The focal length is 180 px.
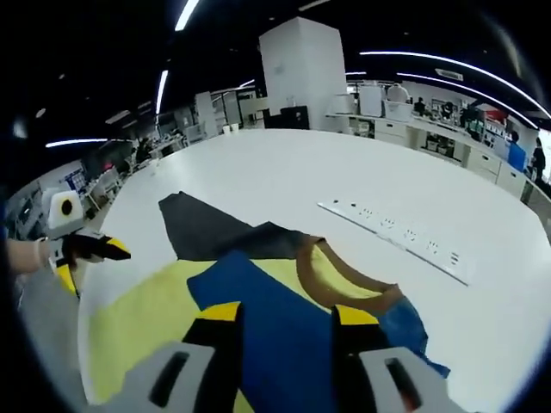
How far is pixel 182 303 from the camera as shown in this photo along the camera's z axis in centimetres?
18.5

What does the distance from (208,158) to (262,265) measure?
0.730 metres

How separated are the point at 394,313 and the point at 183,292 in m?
0.251

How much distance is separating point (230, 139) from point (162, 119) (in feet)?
16.350

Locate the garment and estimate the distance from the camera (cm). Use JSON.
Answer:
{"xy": [146, 310], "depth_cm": 17.3}

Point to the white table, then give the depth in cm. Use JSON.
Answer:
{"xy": [362, 172], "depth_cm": 42.7}

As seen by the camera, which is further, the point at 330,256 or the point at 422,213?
the point at 422,213

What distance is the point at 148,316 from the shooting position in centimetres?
16.6

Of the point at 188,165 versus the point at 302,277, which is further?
the point at 188,165

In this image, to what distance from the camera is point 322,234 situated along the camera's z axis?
264 mm

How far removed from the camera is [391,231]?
0.244m

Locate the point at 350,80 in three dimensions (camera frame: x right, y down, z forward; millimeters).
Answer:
(2049, -4412, 4144)

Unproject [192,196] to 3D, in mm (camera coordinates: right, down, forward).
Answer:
(-247, -65, 433)

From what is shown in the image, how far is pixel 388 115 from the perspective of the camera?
1.578 m

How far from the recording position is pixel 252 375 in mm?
116

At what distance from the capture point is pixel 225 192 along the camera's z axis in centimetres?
42.3

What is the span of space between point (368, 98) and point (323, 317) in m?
2.344

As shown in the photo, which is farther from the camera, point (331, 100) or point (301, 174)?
point (331, 100)

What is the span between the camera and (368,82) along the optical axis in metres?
1.568

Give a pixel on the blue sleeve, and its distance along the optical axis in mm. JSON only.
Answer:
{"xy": [284, 318], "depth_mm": 163}
